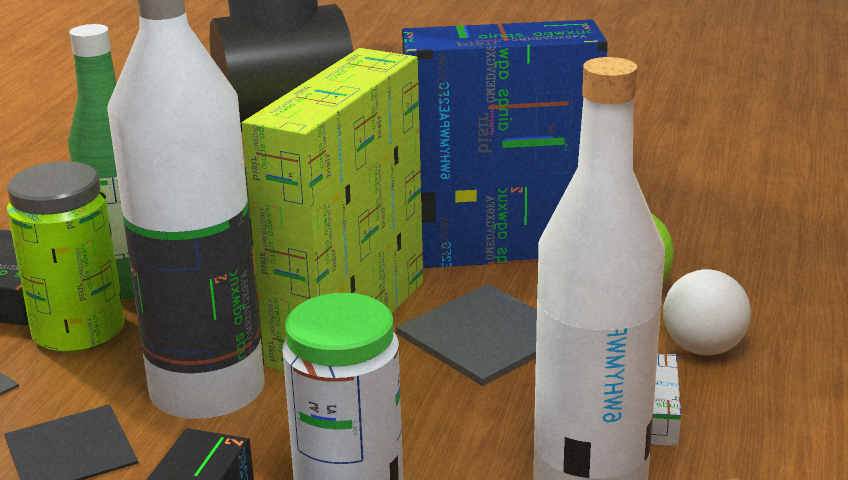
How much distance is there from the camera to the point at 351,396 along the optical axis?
0.784 m

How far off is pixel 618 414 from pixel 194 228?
311 millimetres

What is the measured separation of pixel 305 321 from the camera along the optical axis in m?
0.797

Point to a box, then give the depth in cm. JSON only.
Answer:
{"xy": [336, 189], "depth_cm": 94.4}

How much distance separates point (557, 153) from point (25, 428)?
0.485 meters

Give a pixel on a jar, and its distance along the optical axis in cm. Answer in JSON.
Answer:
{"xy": [65, 256], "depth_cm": 98.5}

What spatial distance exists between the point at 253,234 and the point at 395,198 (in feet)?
0.450

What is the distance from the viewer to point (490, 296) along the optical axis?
1.083 metres

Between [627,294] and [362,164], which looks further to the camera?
[362,164]

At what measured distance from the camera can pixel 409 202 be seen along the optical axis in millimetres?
1063

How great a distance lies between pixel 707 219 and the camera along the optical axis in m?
1.215

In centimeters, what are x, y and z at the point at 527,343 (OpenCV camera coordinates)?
(8.2, 8.2, 101.7)

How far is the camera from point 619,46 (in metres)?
1.651

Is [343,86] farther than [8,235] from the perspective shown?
No

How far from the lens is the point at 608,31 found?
170.5cm

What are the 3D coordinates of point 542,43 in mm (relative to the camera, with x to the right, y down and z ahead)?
(97, -161, 1056)

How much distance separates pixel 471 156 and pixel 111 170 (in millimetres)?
299

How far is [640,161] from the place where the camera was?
1.335 meters
